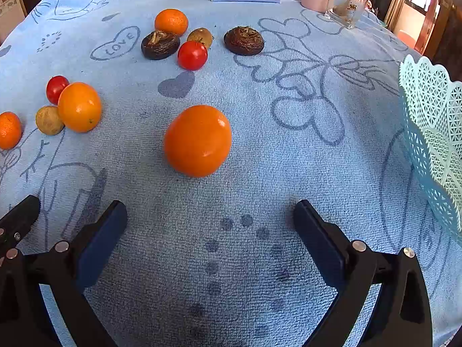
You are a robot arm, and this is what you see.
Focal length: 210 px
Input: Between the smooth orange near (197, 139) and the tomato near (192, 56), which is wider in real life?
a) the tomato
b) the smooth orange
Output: b)
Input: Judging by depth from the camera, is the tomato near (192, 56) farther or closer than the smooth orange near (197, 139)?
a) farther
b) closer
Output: a)
